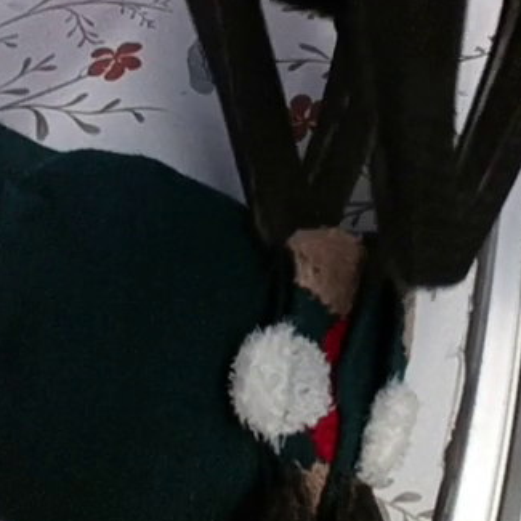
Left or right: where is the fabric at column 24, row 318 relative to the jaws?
Left.
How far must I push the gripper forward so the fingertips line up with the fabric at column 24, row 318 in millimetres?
23 mm.
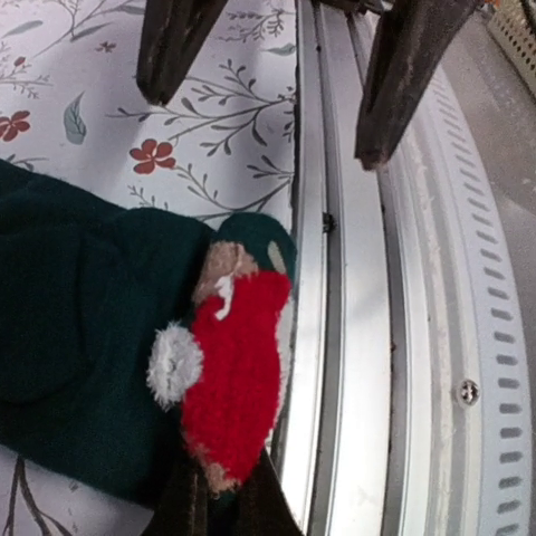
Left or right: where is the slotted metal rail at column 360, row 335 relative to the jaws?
Right.
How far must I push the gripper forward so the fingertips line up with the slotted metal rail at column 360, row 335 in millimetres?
42 mm.
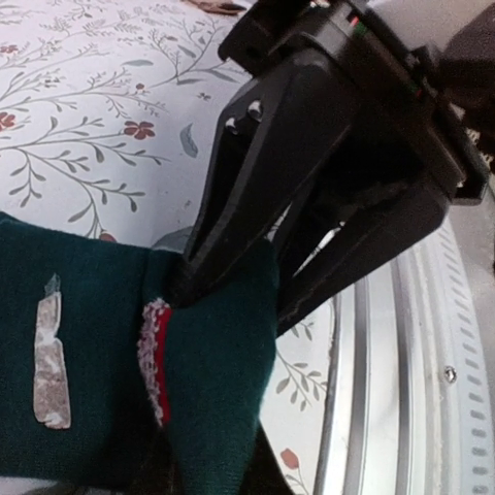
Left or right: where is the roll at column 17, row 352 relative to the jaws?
Left.
